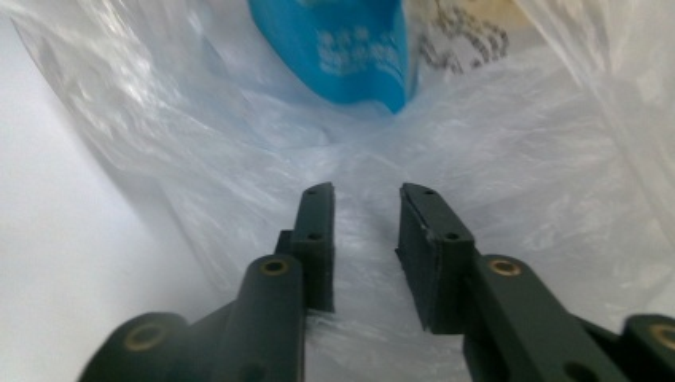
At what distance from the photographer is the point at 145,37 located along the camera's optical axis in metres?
0.166

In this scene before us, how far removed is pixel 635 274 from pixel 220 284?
0.150 m

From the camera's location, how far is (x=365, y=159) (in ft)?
0.495

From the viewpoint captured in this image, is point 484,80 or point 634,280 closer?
point 634,280

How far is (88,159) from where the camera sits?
0.496 feet

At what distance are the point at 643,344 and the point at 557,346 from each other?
16mm

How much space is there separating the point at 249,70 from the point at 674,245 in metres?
0.185

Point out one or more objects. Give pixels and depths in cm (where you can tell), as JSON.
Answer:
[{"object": "plastic bag", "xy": [198, 104], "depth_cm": 16.1}, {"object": "pouch", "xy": [343, 48]}]

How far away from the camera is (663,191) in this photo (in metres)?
0.133

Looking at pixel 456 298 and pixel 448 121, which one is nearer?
pixel 456 298

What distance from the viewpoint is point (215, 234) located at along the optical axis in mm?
137

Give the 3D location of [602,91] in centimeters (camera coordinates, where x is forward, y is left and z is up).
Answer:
(15.3, -11.9, 4.4)

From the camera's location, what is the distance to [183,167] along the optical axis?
0.147 metres

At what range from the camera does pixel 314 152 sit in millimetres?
159

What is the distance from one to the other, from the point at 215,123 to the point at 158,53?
4.7 cm

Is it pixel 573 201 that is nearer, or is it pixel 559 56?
pixel 573 201

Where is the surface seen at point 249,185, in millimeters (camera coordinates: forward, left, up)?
(146, 37, 2)

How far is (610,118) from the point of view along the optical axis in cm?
14.8
